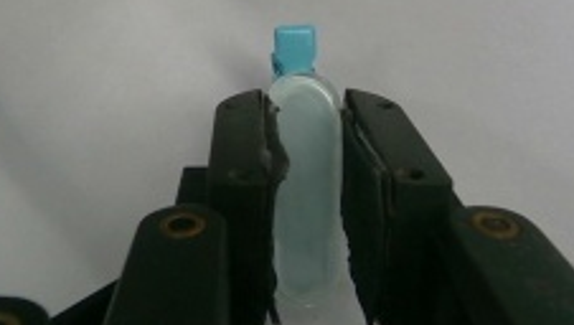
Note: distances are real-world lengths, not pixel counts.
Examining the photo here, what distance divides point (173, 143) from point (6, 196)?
4.0 cm

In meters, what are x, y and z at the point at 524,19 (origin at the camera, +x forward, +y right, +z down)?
(0.134, 0.058, -0.035)

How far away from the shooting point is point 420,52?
132 mm

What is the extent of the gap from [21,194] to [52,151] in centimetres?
1.2

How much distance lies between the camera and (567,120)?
0.431 ft

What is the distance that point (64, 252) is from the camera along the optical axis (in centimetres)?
12.4

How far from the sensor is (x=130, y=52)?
0.129 m

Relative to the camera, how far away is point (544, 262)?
0.223ft

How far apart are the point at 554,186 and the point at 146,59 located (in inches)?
3.91

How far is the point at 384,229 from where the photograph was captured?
0.079m

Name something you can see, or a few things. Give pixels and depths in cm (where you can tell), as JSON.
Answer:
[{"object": "blue cap", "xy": [295, 44], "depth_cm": 10.3}, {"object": "small clear bottle", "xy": [306, 194]}]

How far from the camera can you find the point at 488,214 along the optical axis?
0.077m

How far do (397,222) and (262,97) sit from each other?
37 millimetres

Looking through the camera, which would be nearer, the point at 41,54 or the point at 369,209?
the point at 369,209

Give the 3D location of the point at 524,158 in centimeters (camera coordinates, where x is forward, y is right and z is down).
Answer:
(13.0, 5.4, -0.1)

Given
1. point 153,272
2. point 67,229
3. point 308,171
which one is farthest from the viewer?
point 67,229

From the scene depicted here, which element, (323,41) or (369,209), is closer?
(369,209)

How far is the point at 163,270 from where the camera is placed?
2.56 inches
